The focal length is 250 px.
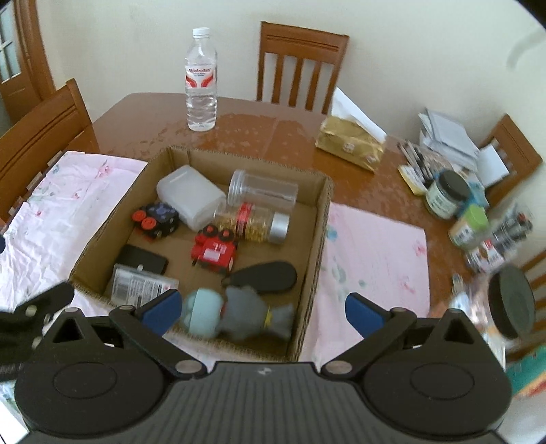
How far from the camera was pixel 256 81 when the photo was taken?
1109mm

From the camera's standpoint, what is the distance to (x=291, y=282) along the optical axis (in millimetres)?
288

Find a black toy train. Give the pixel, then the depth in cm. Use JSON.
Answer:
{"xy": [157, 220], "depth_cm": 30.0}

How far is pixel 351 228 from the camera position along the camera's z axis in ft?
1.23

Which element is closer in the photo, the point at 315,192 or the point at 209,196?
the point at 209,196

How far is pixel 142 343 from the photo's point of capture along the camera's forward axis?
6.4 cm

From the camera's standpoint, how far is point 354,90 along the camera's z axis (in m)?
1.03

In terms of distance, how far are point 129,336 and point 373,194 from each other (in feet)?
1.46

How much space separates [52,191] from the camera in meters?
0.37

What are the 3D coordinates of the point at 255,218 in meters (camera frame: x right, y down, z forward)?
(-0.012, -0.018, 0.304)

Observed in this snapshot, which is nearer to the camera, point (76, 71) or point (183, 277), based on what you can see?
point (183, 277)

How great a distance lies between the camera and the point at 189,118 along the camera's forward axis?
1.556 feet

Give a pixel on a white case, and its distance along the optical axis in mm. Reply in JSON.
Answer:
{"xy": [189, 194], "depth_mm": 318}

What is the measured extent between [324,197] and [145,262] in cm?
24.5

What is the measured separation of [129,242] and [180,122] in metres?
0.33

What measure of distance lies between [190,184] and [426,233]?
396 mm

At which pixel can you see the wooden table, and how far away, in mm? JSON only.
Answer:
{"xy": [273, 123], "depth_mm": 529}

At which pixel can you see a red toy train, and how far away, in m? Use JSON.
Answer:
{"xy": [214, 251], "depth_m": 0.285}

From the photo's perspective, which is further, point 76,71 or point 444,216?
point 76,71

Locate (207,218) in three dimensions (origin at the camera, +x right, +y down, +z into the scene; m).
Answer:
(-0.074, -0.021, 0.324)

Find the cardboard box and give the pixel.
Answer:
[320,218]

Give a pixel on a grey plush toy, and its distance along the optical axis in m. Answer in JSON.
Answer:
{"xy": [246, 314], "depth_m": 0.239}

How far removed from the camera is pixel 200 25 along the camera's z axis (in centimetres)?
89.0
